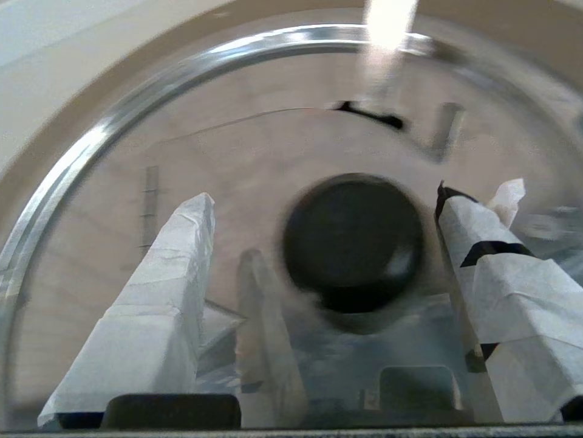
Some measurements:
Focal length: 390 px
1. Determine the additional camera distance of the point at (11, 392) over the point at (388, 272). (Unit: inches)
1.5
2. Determine the additional camera distance of the point at (342, 59) over the point at (548, 275). (Unit: inches)
3.4
3. Determine the additional camera distance of the point at (1, 281) over the point at (458, 215). (Unit: inches)
1.9
4. Checking: how far is the point at (503, 31) from my camera right now? (Unit: inches)
6.3
5. If I drew a straight line from the point at (1, 281) to the point at (503, 31), how long would it be? (Unit: inches)
9.1
